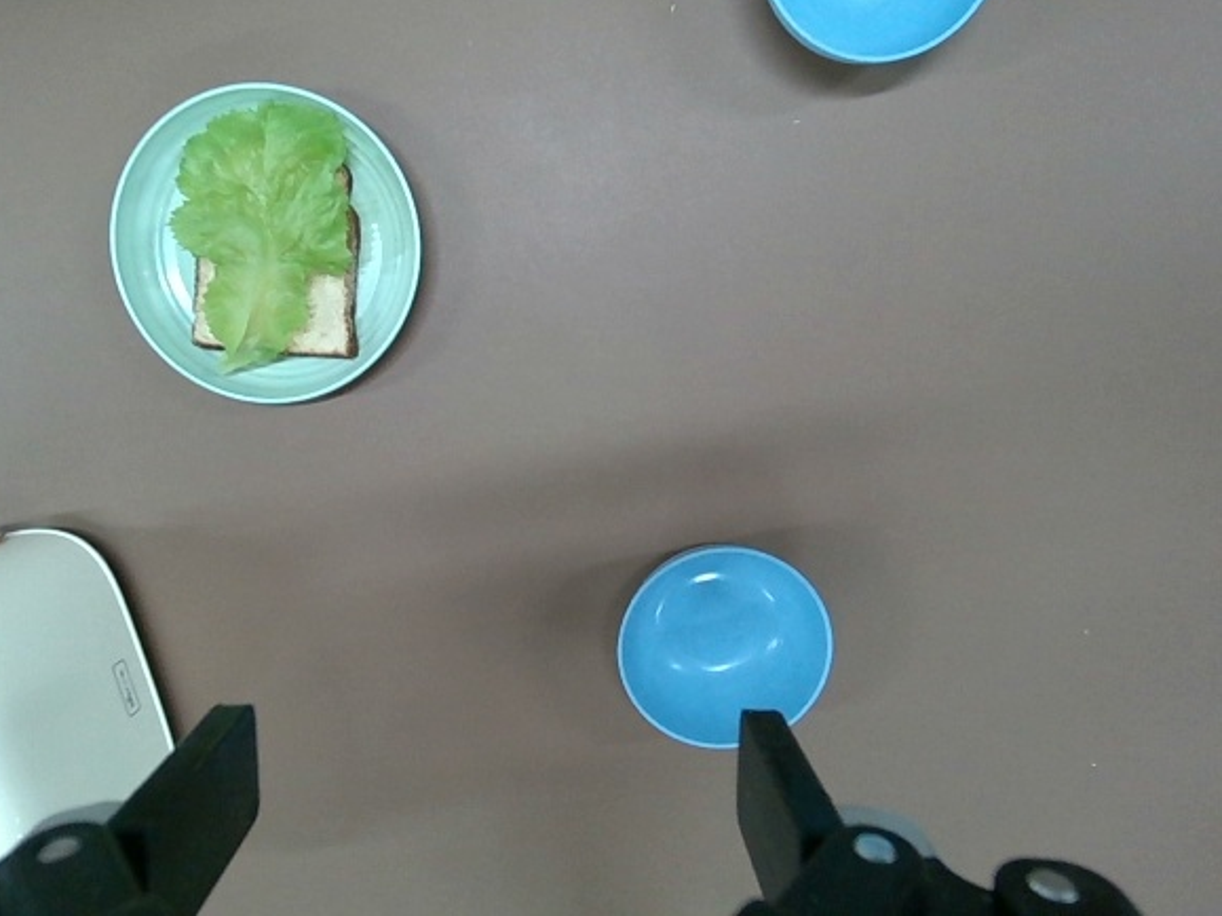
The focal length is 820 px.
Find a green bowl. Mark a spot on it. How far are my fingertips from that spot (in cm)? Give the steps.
Where the fingertips would meet: at (501, 727), depth ≈ 16.4 cm
Green bowl: at (155, 271), depth ≈ 52.5 cm
Ahead = object depth − fingertip depth = 52.5 − 16.4 = 36.1 cm
Right of the fingertips ≈ -24.7 cm
Down from the fingertips ≈ -15.7 cm
Straight-line distance = √(ahead² + right² + down²) = √(36.1² + (-24.7)² + (-15.7)²) = 46.5 cm
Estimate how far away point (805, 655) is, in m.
0.538
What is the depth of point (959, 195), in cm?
51.7
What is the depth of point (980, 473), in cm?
54.5
